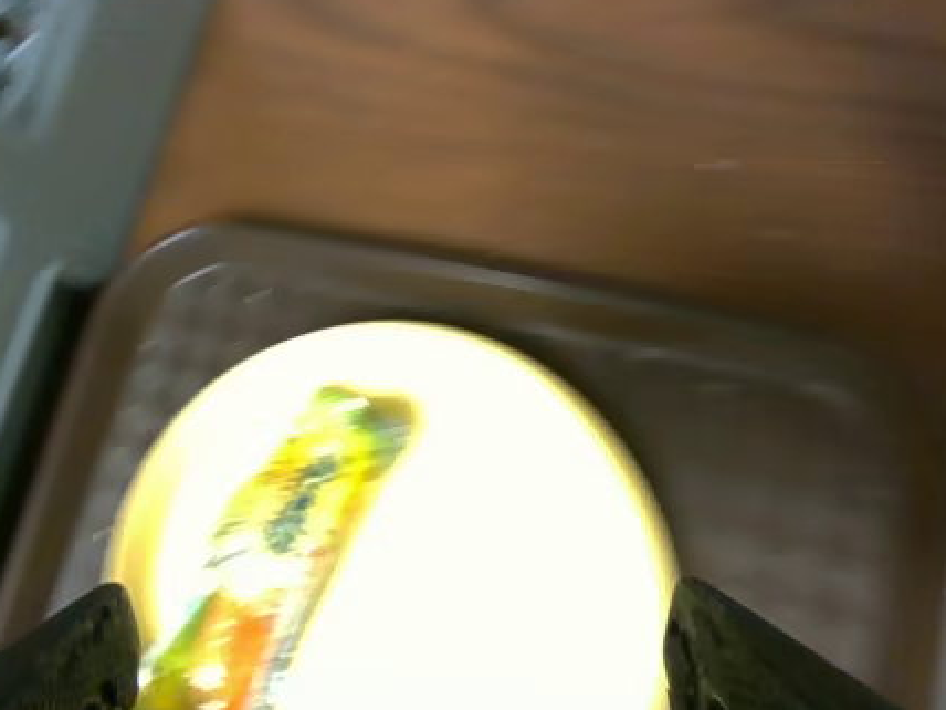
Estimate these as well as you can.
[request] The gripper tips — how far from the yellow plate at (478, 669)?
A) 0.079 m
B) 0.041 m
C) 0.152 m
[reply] C)
